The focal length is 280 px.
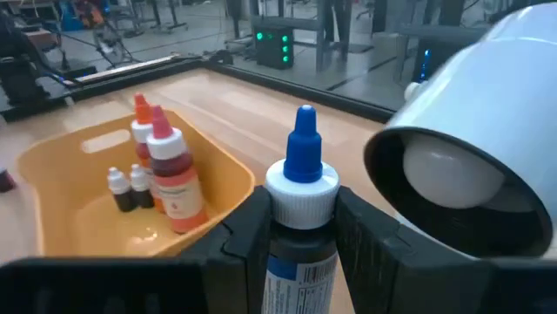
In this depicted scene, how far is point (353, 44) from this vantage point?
430.5 centimetres

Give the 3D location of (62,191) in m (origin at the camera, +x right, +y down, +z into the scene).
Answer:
(-0.214, 0.033, 0.277)

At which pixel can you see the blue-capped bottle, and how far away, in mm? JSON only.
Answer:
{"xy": [301, 205], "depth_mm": 93}

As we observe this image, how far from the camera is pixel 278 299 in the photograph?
10.9cm

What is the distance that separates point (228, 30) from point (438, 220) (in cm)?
453.0

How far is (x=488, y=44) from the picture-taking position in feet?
0.59

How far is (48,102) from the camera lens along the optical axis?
53.7 centimetres

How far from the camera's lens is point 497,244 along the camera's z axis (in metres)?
0.17

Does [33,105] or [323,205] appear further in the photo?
[33,105]

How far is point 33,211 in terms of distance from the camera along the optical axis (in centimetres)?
29.9

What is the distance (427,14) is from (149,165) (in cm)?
325.0

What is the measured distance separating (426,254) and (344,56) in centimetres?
416.1

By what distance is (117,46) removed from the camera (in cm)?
345.0

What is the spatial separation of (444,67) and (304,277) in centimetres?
17.3

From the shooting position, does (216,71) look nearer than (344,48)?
Yes

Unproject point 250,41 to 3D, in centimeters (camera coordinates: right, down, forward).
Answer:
(-40.6, -164.2, 400.2)

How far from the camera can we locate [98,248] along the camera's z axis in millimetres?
251

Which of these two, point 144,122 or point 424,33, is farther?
point 424,33
